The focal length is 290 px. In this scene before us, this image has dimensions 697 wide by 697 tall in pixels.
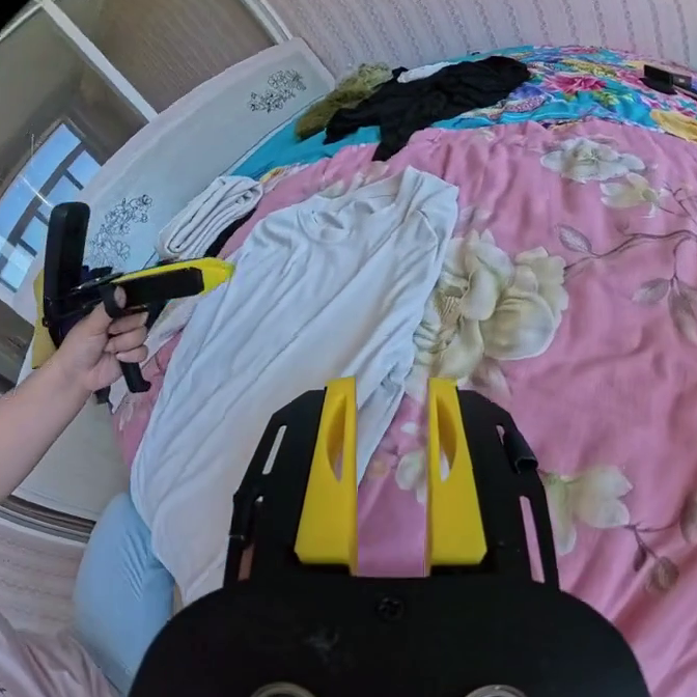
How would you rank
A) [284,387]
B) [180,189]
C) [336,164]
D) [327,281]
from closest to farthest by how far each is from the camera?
[284,387] < [327,281] < [336,164] < [180,189]

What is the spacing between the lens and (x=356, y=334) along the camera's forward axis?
32.7cm

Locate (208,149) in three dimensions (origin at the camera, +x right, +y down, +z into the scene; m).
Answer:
(-0.737, -1.020, 1.244)

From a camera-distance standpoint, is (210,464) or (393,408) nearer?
(393,408)

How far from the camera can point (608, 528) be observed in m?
0.111

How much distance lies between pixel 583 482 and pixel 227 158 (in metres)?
1.795

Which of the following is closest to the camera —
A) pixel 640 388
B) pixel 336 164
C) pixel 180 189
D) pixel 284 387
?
pixel 640 388

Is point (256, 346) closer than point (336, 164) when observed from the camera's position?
Yes

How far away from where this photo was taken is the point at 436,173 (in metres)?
0.408

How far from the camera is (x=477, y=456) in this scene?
0.074m

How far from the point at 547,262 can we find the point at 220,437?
429 mm

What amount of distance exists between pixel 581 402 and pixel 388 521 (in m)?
0.169

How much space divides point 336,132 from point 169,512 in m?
1.095

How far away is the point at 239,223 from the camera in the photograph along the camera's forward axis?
792 millimetres

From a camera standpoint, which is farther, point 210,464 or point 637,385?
point 210,464

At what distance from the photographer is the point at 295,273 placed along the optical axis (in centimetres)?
46.9

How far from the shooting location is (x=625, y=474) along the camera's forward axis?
0.121 meters

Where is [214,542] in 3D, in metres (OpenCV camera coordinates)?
(-0.165, 0.219, 0.278)

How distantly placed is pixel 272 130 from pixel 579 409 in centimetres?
191.0

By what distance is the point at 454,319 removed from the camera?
0.888 feet

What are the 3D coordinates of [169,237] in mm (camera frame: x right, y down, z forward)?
(-480, -301, 684)

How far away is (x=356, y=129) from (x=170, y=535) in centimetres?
109.5

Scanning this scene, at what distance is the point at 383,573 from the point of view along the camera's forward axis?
0.175 meters
